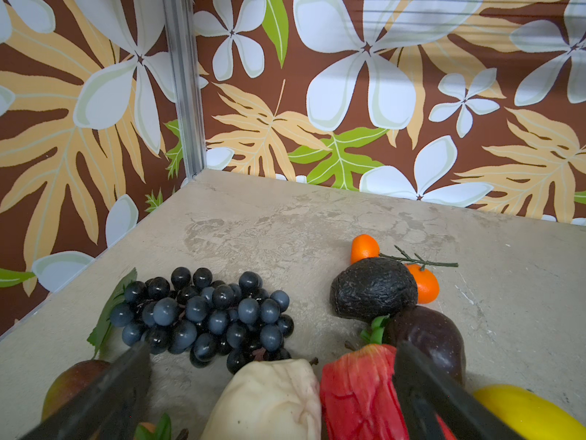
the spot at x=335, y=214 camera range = 41cm
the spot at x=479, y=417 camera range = 7cm
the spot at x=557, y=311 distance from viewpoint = 29cm
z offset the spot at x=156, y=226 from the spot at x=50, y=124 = 9cm
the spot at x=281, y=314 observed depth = 23cm
